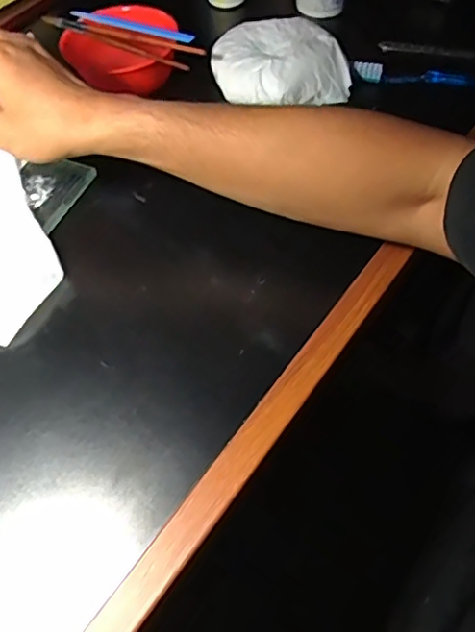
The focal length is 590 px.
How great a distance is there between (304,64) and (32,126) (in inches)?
10.20

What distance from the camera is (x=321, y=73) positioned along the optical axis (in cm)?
54.2

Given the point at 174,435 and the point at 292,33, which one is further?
the point at 292,33

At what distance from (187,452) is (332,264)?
0.653 feet

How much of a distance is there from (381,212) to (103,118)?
0.201 m

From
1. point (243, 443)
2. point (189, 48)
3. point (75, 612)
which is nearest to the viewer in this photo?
point (75, 612)

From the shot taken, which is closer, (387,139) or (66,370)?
(387,139)

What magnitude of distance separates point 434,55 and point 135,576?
55.4 centimetres

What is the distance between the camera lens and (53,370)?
0.421 metres

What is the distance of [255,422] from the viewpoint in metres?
0.381

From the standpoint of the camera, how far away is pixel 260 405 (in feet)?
1.274

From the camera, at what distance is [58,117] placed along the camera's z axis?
0.410 m

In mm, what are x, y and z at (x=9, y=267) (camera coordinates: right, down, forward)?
(-173, -38, 454)

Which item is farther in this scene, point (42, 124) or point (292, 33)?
point (292, 33)

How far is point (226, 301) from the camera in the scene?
1.443 ft

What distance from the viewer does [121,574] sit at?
0.336 meters

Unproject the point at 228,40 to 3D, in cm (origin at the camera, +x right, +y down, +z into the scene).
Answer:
(-0.9, -27.5, 57.3)

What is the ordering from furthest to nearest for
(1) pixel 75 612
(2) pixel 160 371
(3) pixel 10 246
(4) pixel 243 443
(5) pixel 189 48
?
(5) pixel 189 48
(3) pixel 10 246
(2) pixel 160 371
(4) pixel 243 443
(1) pixel 75 612

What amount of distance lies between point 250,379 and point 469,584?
0.296 metres

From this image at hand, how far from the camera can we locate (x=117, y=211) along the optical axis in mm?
499

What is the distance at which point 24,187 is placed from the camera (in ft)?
1.656

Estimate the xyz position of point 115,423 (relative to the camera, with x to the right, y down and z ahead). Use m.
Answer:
(-0.079, 0.070, 0.393)

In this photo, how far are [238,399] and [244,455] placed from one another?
0.042m
